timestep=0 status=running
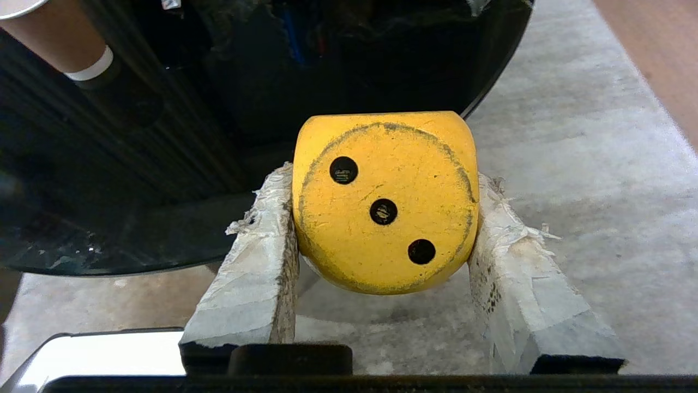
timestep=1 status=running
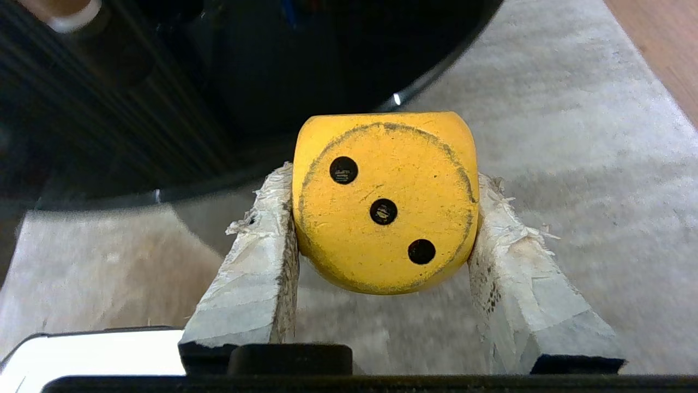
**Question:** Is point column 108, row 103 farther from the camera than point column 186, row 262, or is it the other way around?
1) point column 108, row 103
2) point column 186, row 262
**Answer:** 2

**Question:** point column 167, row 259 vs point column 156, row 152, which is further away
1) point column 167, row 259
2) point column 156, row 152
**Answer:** 1

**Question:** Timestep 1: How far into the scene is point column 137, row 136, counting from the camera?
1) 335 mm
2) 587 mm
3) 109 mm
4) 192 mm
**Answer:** 1

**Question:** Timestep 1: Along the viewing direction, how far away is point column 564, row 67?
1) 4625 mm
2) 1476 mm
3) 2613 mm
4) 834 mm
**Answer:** 4

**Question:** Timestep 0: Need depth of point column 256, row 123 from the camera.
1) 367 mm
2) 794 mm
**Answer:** 1

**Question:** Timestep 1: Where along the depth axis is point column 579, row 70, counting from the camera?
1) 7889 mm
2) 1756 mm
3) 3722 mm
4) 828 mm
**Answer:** 4

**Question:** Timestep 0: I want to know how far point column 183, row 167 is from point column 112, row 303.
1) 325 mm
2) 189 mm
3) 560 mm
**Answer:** 3

